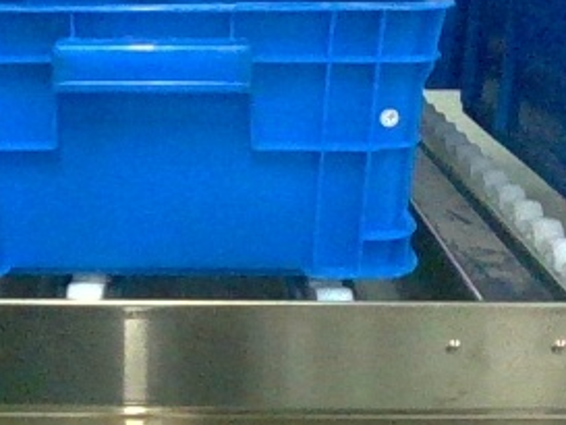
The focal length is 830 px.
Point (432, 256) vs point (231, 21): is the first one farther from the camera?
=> Yes
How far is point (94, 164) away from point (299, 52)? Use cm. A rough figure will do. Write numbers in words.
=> Thirteen centimetres
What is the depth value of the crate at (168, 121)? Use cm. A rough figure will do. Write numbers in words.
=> Forty-seven centimetres
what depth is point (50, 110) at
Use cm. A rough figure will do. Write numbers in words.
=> Forty-six centimetres
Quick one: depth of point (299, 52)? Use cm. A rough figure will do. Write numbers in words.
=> Forty-six centimetres
